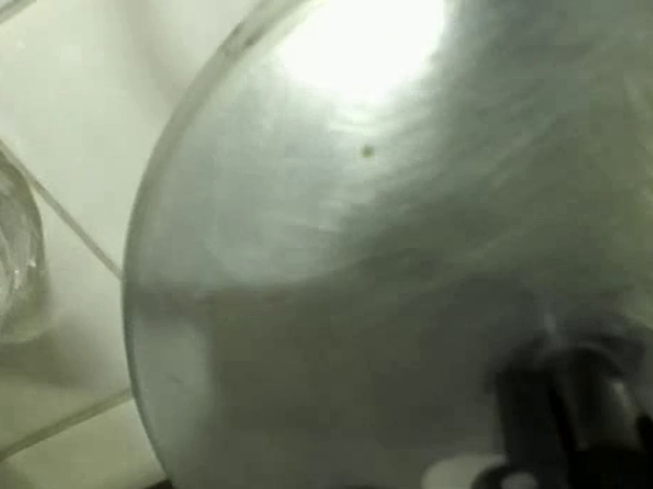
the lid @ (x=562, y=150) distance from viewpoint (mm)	154
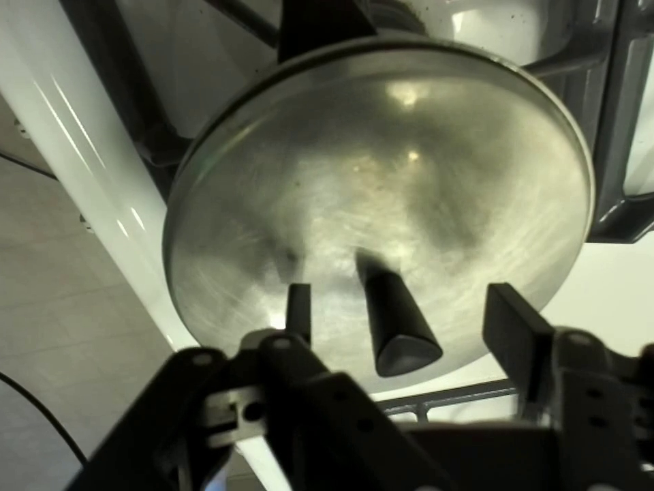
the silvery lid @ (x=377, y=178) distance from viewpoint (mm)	142
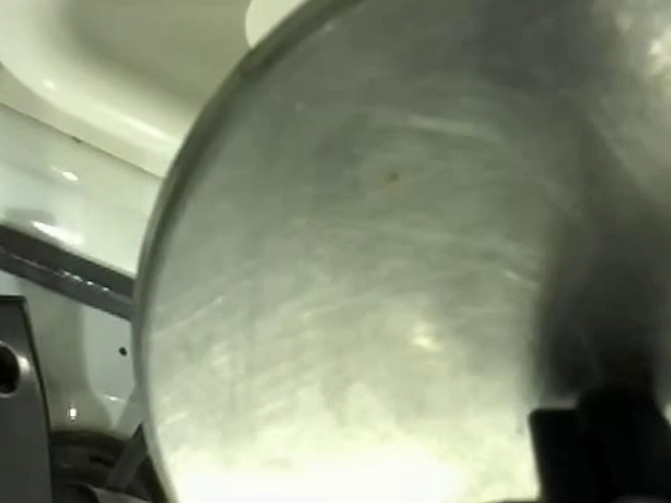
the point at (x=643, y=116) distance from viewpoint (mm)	148
